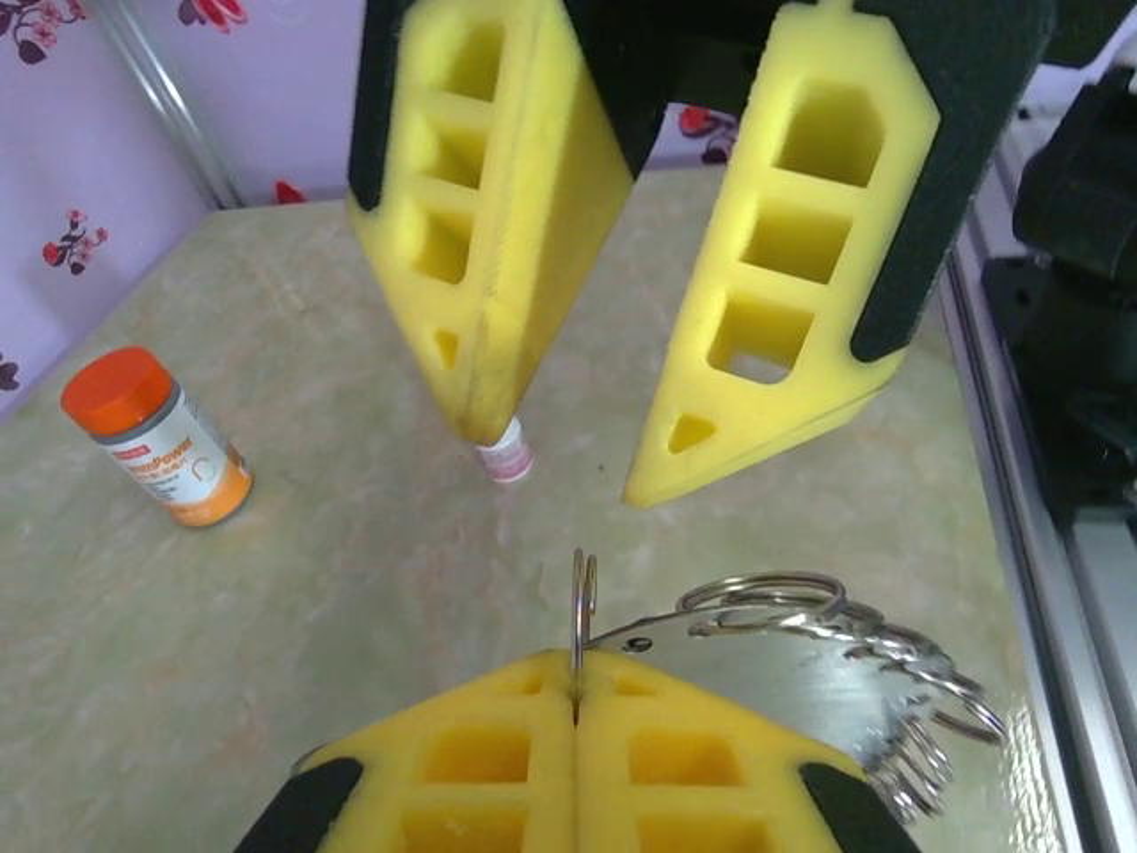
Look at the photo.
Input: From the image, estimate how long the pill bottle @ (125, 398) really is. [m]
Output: About 0.114 m.
